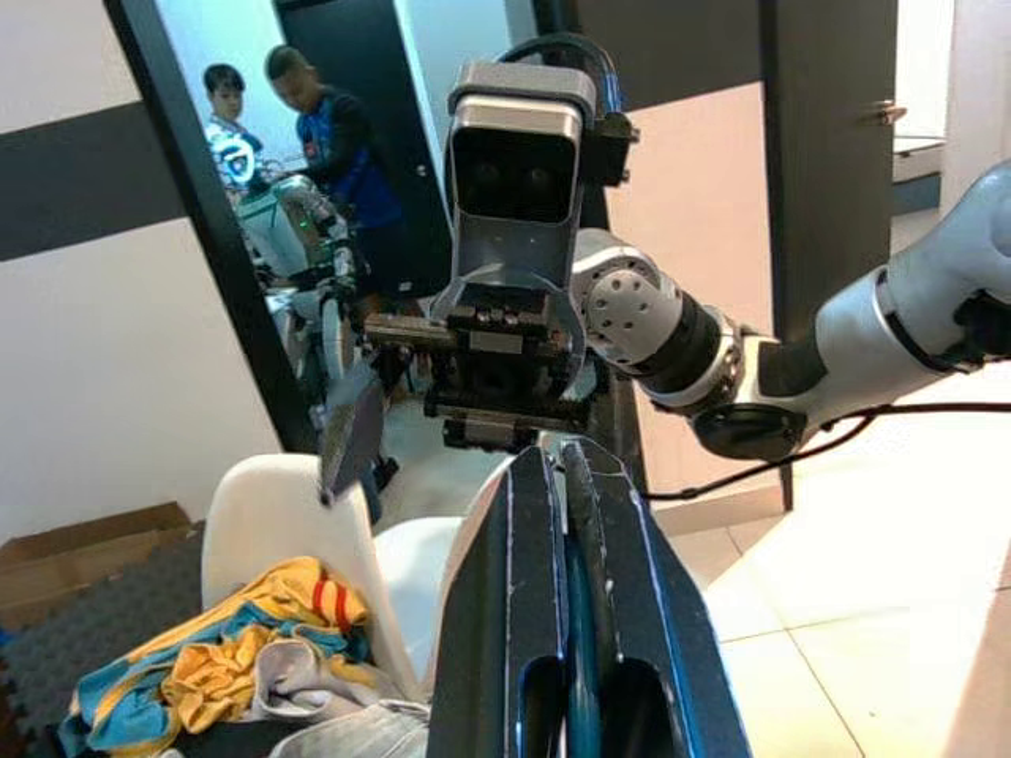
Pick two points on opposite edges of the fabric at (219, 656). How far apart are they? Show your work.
Actual span: about 34.8 cm
Edges: (72, 708), (364, 607)
Span in the image = sqrt((364 - 72)^2 + (708 - 607)^2) = 309 px
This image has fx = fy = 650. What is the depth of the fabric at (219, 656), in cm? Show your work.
Distance from the camera = focal length * actual span / span in the image = 650 * 34.8 / 309 = 73.2 cm
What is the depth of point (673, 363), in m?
0.362
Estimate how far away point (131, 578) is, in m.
0.995
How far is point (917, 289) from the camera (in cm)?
29.7
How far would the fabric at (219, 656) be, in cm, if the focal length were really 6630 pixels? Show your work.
Distance from the camera = focal length * actual span / span in the image = 6630 * 34.8 / 309 = 746.7 cm
